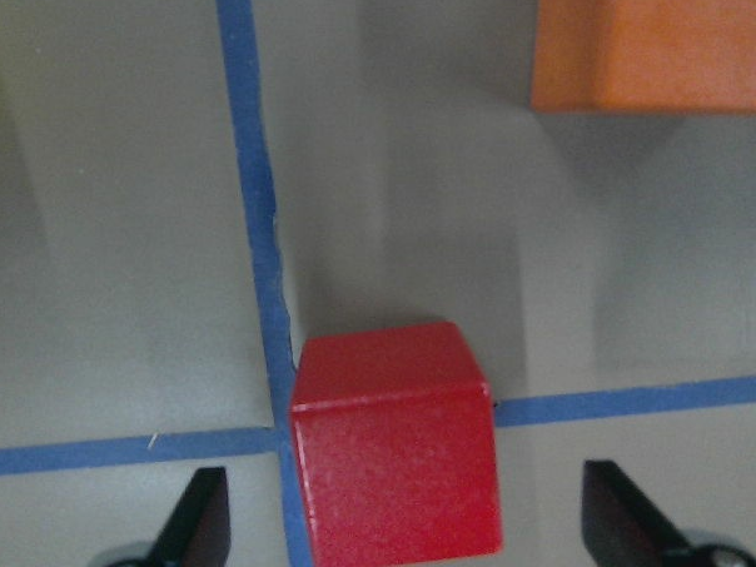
three-part fingertip move to the red block: Left: 0 inches, up: 1 inch and back: 1 inch.
